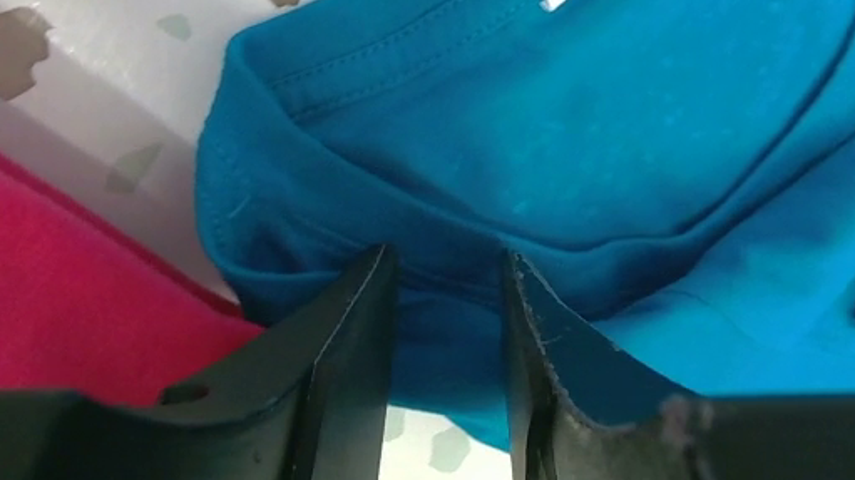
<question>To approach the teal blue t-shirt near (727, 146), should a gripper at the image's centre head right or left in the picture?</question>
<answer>right</answer>
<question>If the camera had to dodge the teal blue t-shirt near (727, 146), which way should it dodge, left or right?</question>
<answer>left</answer>
